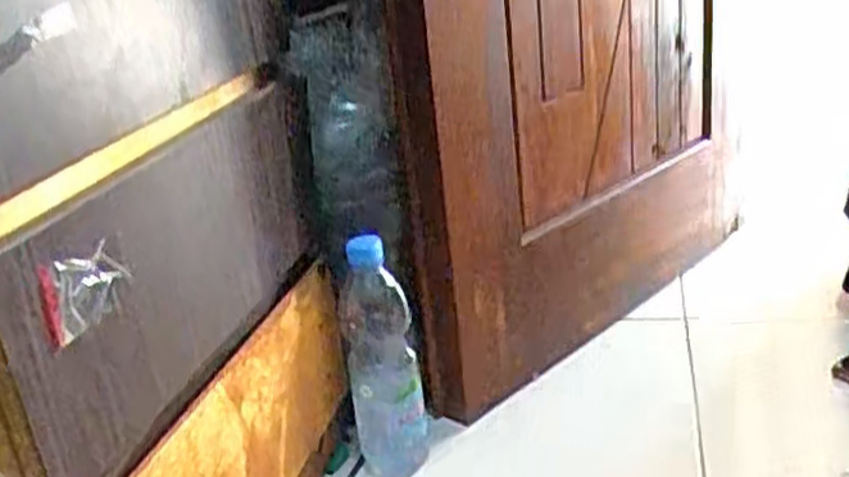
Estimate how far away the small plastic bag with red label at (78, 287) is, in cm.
48.1
